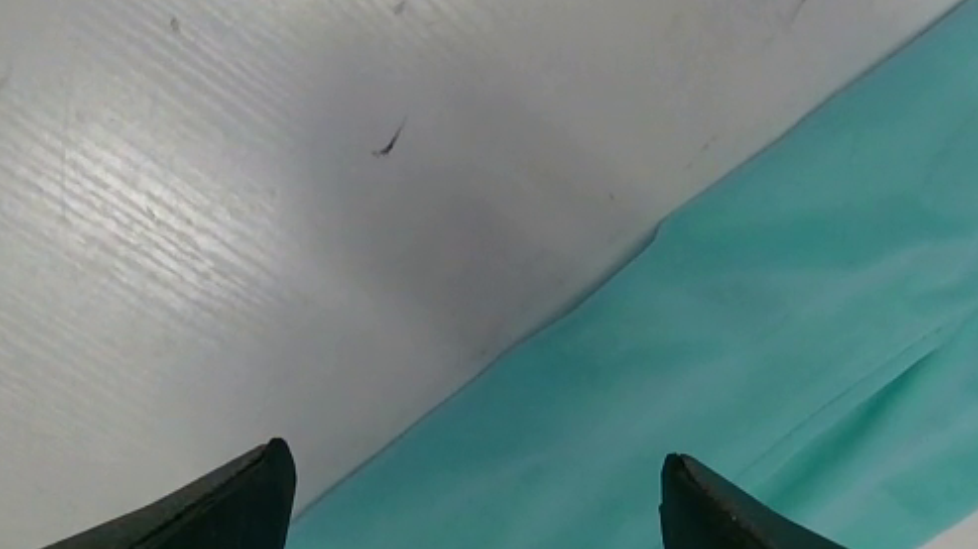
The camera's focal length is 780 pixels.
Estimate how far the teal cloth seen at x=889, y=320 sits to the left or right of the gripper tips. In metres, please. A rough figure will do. right by 0.15 m
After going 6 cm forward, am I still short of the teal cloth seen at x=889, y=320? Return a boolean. true
